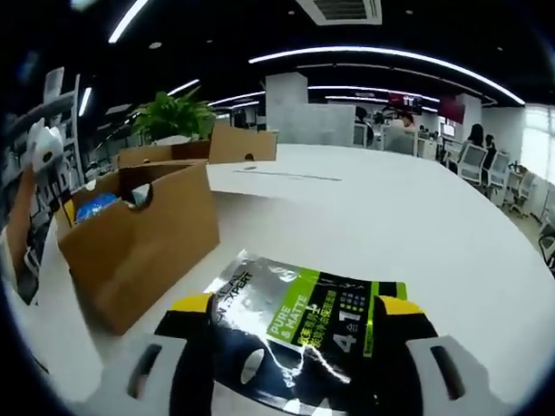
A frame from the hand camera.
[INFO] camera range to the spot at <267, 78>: 450 cm
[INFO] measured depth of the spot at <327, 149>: 80 cm
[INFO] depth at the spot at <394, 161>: 60 cm
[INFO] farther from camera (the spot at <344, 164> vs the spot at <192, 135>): The spot at <192, 135>
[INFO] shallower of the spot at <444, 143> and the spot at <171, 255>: The spot at <171, 255>
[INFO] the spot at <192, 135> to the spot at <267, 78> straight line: 508 cm
